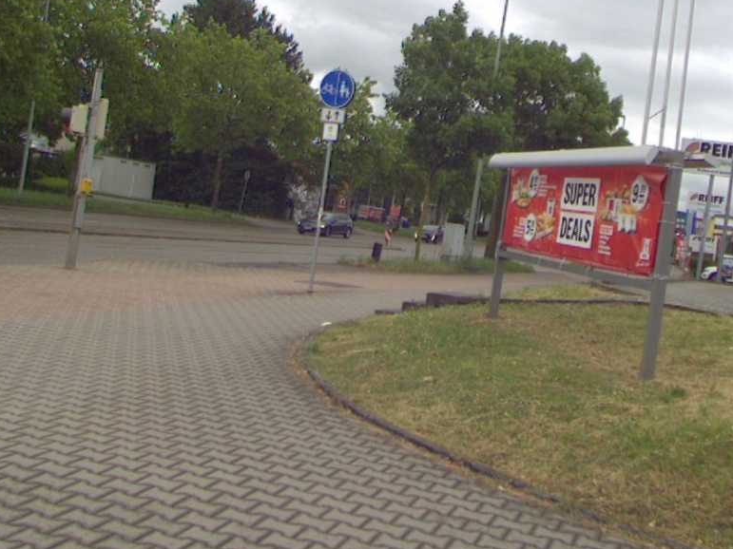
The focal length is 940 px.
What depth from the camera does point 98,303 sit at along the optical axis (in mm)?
10789

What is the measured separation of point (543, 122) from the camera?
34.0 m

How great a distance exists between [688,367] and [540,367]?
1316 millimetres

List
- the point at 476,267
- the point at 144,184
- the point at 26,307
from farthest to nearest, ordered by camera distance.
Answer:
1. the point at 144,184
2. the point at 476,267
3. the point at 26,307

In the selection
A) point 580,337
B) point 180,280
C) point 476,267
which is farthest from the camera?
point 476,267

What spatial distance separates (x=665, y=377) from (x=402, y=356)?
2145mm

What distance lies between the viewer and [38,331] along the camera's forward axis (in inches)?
327

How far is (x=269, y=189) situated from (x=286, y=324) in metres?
63.7

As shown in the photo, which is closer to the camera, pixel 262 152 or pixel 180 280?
pixel 180 280

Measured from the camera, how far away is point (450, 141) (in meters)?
26.6

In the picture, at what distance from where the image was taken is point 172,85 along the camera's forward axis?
149 ft

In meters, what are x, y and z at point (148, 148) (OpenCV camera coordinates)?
(-17.51, -9.82, 75.15)

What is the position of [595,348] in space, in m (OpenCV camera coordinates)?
(1.97, 0.60, 8.10)

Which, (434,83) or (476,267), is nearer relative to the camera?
(434,83)

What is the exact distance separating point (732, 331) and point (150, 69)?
1618 inches

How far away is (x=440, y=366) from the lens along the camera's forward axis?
7511mm

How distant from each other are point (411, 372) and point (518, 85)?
26.9 m

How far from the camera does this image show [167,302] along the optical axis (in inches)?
461

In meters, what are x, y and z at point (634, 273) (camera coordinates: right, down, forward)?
(2.06, -0.02, 7.20)

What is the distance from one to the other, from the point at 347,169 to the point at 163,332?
6425 centimetres

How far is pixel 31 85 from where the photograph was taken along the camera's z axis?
33374mm

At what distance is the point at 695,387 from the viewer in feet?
22.3

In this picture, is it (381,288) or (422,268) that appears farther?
(422,268)
